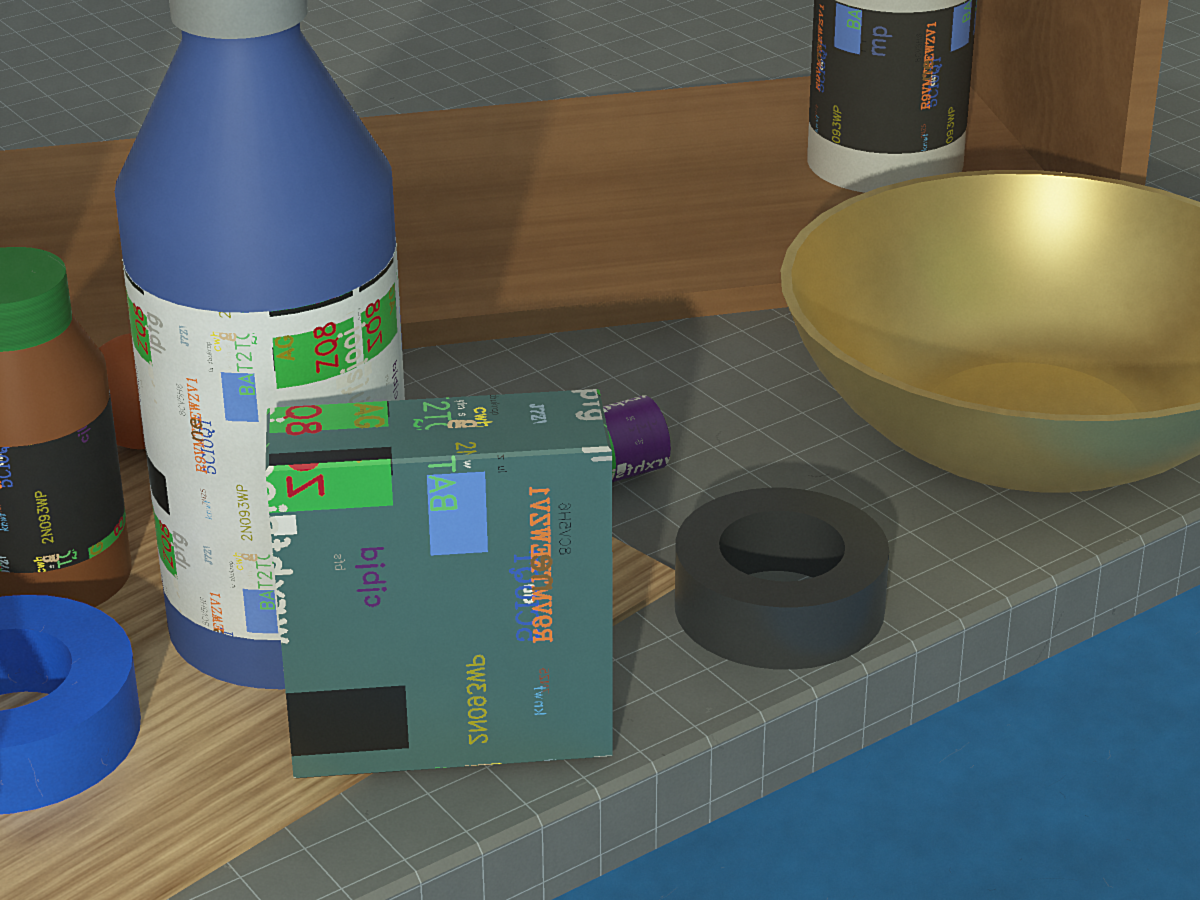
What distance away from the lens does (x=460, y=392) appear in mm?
717

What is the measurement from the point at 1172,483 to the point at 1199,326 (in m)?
0.060

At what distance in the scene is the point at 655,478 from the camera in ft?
2.218

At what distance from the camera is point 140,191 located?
1.757ft

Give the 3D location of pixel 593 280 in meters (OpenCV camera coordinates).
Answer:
(-0.002, -0.053, 0.758)

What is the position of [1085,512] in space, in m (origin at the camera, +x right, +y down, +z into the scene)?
(0.133, 0.017, 0.660)

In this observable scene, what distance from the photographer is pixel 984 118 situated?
861 mm

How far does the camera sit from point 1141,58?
0.741 meters

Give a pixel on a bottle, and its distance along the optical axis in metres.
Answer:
[247,302], 0.534 metres

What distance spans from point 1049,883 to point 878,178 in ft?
3.732

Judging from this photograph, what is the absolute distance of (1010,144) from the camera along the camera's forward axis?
84.2cm

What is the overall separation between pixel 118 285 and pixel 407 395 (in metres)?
0.108

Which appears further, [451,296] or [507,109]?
[507,109]

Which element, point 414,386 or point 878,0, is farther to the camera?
point 878,0

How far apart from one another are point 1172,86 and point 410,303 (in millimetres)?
330

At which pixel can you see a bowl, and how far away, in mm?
(1011, 323), 732 mm

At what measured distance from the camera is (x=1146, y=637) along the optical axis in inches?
82.67

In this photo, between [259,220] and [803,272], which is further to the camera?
[803,272]

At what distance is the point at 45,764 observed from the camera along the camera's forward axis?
54.8 centimetres
